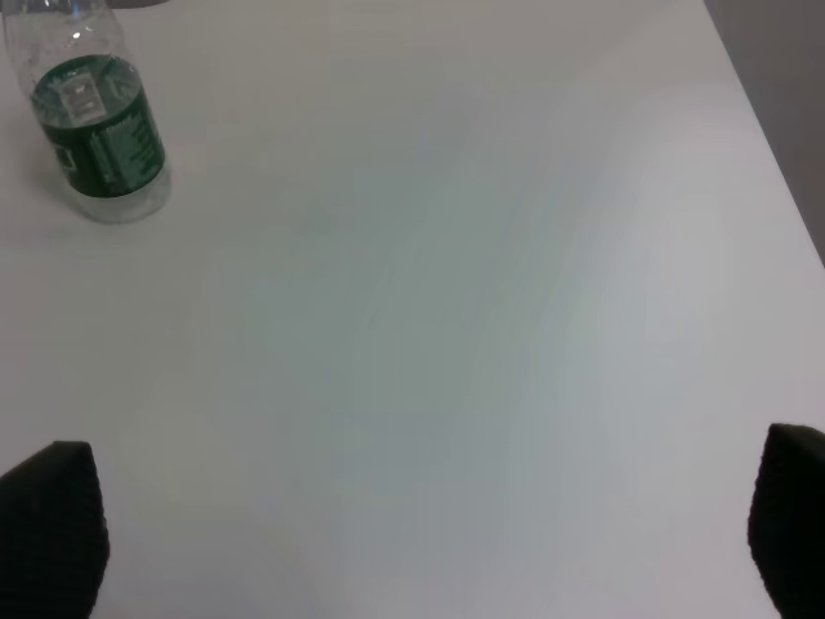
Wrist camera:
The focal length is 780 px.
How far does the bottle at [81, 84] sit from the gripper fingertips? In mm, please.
323mm
